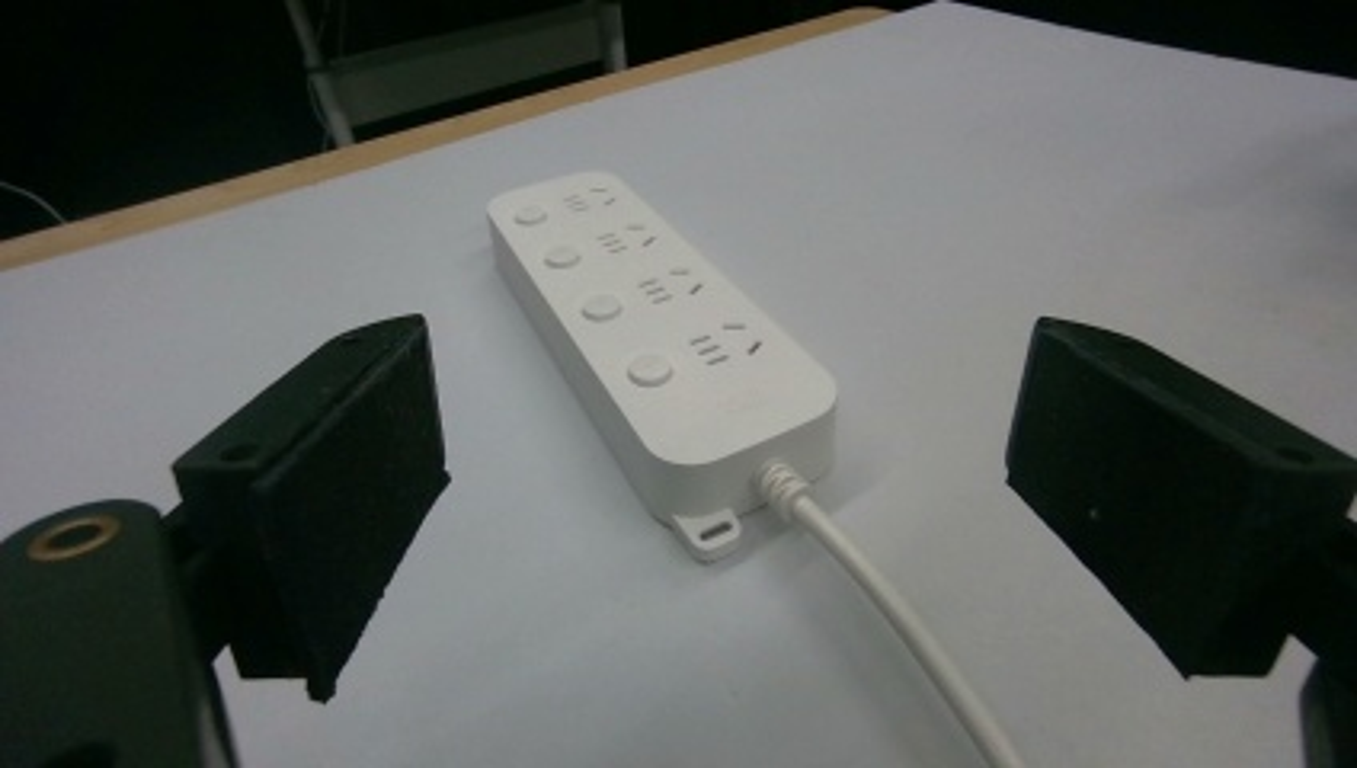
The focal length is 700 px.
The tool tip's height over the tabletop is 107 mm.
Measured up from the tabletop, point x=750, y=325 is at 31 mm.
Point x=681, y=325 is 31 mm above the tabletop.
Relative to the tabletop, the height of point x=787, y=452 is 22 mm.
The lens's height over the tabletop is 182 mm.
